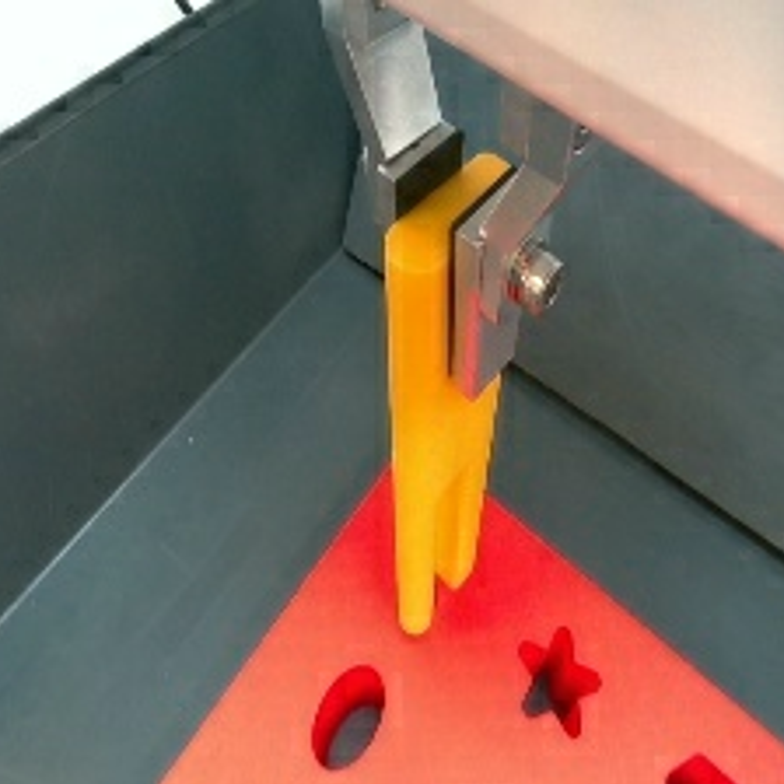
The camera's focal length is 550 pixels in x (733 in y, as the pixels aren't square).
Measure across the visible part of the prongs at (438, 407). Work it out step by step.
Actual size ≈ 15.3 cm
Edges: (428, 629), (449, 181)
Apparent size = √((449 − 428)² + (629 − 181)²) = 448 px
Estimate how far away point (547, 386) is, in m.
0.38
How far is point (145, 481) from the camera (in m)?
0.35
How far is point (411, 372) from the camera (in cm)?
14.4
